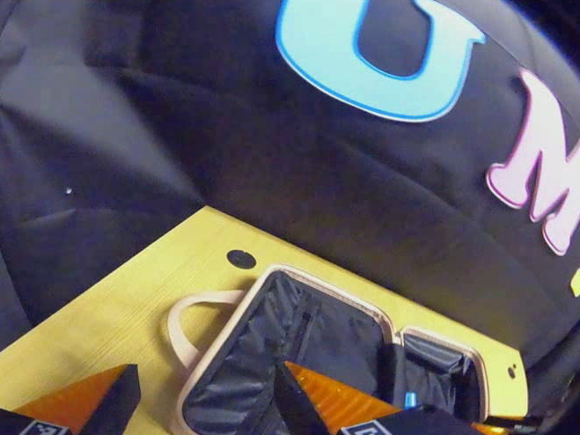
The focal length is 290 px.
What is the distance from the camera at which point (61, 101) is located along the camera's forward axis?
0.325 meters

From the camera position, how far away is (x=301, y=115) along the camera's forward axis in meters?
0.409

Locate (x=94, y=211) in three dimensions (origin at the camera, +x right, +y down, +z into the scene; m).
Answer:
(-0.398, -0.021, 0.491)

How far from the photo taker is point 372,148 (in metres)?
0.416

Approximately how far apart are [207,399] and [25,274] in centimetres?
45.9

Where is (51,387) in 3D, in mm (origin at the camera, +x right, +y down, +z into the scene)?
(-216, 186, 152)

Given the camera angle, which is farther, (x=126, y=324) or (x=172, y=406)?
(x=126, y=324)

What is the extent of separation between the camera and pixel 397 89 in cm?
34.7

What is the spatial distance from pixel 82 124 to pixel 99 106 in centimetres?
4.9

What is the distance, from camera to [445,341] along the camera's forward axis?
15.84 inches

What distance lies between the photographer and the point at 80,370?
0.189 metres

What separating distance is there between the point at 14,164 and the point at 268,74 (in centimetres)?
46.0

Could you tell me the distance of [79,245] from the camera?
0.454 metres

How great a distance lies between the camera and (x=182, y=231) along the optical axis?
51.0 centimetres

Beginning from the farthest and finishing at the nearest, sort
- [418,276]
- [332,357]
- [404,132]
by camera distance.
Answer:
[418,276], [404,132], [332,357]

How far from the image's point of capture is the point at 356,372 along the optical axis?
0.302 m

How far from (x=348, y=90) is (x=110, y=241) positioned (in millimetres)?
545

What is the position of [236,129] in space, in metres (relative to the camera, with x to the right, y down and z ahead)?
(-0.082, -0.168, 0.450)

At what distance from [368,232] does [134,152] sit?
478mm

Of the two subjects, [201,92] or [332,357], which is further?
[201,92]

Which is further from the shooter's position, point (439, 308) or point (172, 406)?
point (439, 308)

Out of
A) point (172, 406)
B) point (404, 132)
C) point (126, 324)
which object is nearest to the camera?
point (172, 406)

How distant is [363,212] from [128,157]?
450mm
